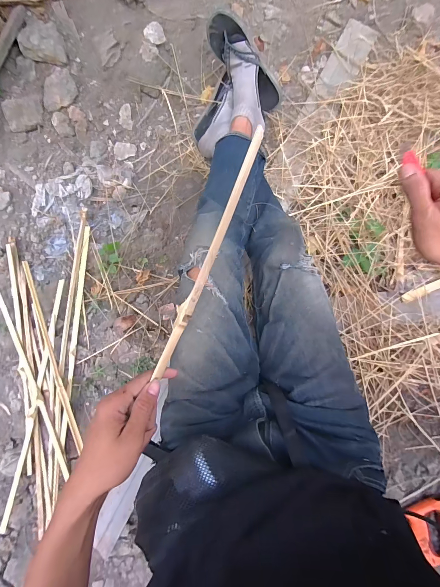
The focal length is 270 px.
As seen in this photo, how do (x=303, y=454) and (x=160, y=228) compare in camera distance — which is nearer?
(x=303, y=454)

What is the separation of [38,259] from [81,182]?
26.4 centimetres

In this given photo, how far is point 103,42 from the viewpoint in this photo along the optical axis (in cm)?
83.1

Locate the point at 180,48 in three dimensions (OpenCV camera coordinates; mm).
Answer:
(-123, -760, 847)

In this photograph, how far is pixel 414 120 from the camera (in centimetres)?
79.9

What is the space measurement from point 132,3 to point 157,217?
64.7 cm

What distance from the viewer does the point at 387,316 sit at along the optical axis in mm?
725

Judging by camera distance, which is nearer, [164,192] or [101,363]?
[101,363]

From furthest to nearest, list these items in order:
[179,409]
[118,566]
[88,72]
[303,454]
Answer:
[88,72] > [118,566] > [179,409] > [303,454]

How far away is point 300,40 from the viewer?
0.89 meters

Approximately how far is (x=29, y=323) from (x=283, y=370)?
68.9cm

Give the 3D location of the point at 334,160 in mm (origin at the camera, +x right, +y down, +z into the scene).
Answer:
(336, -392, 803)

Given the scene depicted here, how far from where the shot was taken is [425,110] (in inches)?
31.28

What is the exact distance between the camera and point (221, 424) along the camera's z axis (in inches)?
16.48

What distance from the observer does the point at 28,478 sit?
68.0 cm

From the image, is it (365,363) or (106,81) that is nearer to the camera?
(365,363)

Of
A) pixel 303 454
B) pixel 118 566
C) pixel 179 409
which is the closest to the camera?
pixel 303 454

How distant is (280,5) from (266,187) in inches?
26.99

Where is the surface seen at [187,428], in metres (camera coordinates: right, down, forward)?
(-0.051, 0.211, 0.427)

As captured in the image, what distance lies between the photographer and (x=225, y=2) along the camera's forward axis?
0.85m

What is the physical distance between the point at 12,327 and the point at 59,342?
143mm

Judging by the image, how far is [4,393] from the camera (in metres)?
0.73

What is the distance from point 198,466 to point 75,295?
608mm
